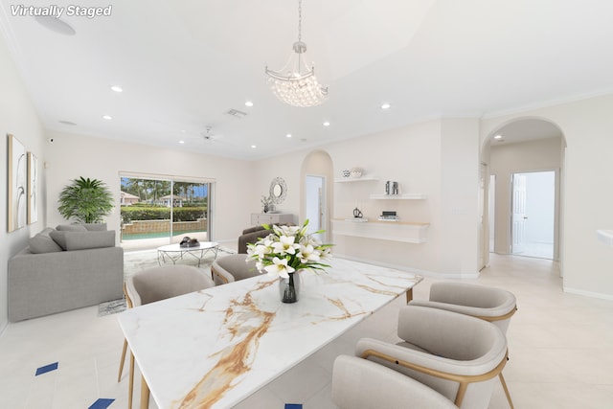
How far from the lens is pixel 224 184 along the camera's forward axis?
25.1 ft

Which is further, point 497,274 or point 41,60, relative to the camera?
point 497,274

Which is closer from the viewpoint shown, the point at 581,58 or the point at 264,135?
the point at 581,58

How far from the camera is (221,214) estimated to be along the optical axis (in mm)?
7570

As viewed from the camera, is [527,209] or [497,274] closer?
[497,274]

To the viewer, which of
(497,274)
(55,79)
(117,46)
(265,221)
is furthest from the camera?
(265,221)

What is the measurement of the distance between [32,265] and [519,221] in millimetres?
9406

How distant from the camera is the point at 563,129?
3.53 metres

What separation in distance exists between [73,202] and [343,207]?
564 cm

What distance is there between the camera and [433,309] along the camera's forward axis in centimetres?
137

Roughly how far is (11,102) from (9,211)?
3.88ft

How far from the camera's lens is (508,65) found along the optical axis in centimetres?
270

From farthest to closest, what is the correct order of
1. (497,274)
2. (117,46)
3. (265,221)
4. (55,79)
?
1. (265,221)
2. (497,274)
3. (55,79)
4. (117,46)

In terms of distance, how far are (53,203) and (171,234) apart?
8.05ft

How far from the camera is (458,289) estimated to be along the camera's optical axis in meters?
1.77

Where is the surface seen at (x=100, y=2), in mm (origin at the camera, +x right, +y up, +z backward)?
(-1609, 1576, -1921)

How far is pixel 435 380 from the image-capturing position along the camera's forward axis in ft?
3.42

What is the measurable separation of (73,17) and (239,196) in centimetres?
607

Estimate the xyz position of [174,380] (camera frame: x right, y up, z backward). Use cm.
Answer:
(-43, -58, -81)

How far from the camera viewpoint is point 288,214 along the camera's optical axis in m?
6.74

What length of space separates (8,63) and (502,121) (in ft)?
20.8

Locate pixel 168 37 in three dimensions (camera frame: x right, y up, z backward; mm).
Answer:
(-1289, 1552, -2295)

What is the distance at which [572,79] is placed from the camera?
9.78 ft
